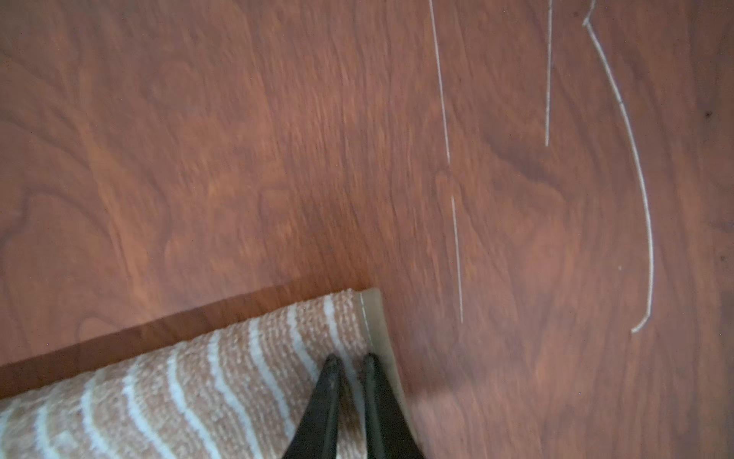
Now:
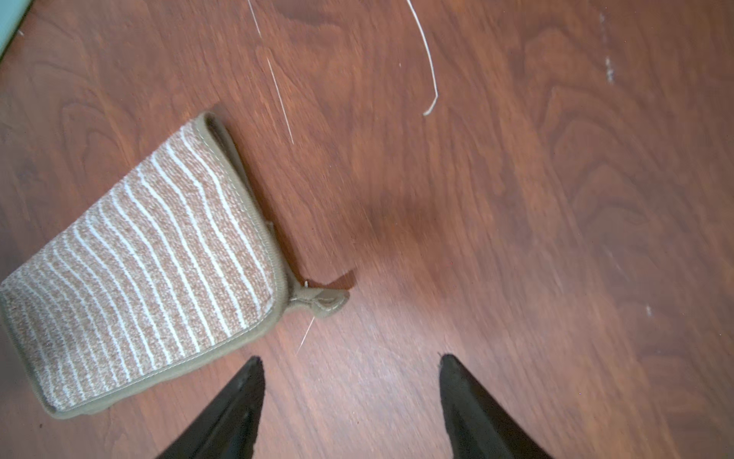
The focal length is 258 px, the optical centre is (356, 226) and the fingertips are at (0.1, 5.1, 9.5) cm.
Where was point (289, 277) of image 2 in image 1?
out of view
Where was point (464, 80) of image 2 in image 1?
[678, 306]
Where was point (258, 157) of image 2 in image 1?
[402, 328]
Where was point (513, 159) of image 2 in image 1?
[702, 401]
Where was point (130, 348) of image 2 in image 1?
out of view
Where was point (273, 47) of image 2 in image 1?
[464, 184]
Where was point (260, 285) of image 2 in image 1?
out of view
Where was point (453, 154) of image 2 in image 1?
[649, 382]
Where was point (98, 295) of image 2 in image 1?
out of view
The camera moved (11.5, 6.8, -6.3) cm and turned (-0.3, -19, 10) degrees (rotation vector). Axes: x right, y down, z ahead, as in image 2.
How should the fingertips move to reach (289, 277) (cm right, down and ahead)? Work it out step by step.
Same point in image 1: out of view, so can't triangulate
Estimated depth ≈ 15.0 cm
Right of the camera ≈ -3.9 cm
Down from the camera ≈ 2.8 cm
Offset = (right, down, depth) − fingertips = (-3.9, 2.8, 15.0) − (0.1, 5.1, 9.5) = (-4.0, -2.3, 5.5) cm
Between the fingers? no
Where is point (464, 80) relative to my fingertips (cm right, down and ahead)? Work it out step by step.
Same point in image 1: (678, 306)
Lens distortion: small
Corrected for the turn = (678, 306) rotated by (0.3, 19, -10) degrees = (1100, 255)
Parallax in x = 1100 − 464 = 636 px
Pixels from centre = 1100 − 356 = 744 px
Depth = (focal length × move right − pixels from centre × move ahead) ÷ parallax = (258 × 11.5 − 744 × (-6.3)) ÷ 636 = (2967 − (-4687.2)) ÷ 636 = 7654.2 ÷ 636 = 12.0 cm
Right of the camera ≈ 5.0 cm
Down from the camera ≈ -6.4 cm
Offset = (right, down, depth) − fingertips = (5.0, -6.4, 12.0) − (0.1, 5.1, 9.5) = (4.9, -11.5, 2.5) cm
Between the fingers? no
